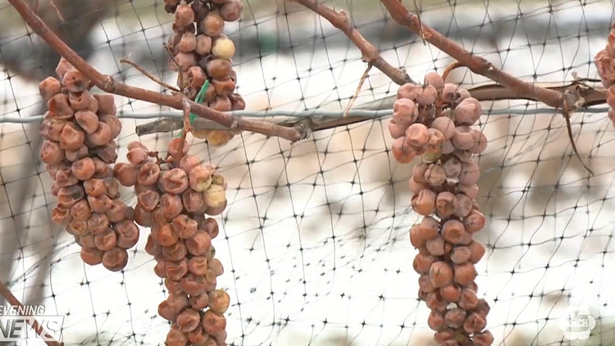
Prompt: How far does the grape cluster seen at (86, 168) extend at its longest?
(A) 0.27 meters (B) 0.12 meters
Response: (B)

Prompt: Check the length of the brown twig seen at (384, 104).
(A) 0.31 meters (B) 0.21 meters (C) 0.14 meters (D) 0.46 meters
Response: (A)

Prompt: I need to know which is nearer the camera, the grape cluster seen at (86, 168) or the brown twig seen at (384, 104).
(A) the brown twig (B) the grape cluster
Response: (B)

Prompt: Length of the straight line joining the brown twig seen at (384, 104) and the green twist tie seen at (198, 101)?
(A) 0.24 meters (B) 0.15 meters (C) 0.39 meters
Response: (B)

